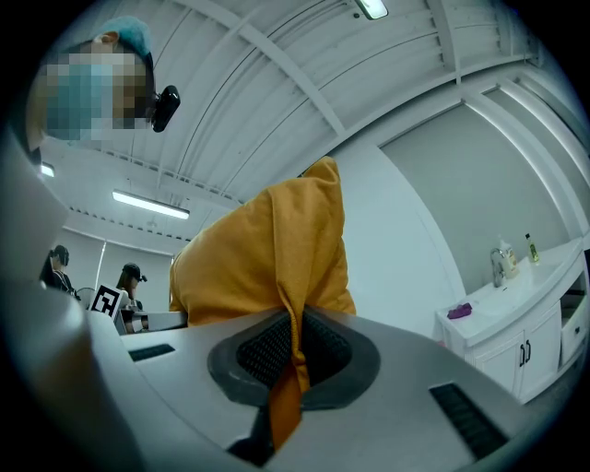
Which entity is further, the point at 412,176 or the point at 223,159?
the point at 223,159

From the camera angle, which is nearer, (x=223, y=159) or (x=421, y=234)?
(x=421, y=234)

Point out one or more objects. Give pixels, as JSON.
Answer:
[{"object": "pillow", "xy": [272, 254]}]

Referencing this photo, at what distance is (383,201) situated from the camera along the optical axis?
45.03 inches

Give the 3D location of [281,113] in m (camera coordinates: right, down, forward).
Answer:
(-0.172, -1.348, 1.243)

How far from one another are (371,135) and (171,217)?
3.580 meters

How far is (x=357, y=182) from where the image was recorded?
1.364m

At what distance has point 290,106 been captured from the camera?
118.4 centimetres

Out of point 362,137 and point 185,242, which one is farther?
point 185,242

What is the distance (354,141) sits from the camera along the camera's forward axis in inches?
59.43

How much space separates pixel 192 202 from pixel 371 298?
9.308 ft

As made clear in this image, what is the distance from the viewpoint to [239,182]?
77.78 inches

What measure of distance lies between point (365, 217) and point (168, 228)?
12.130 feet

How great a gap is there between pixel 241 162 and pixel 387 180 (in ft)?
5.841

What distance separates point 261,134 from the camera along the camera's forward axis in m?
1.410

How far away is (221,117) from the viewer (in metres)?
1.112

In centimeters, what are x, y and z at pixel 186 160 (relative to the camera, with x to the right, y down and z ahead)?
(-144.6, -98.4, 141.1)

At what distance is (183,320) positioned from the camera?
176 mm
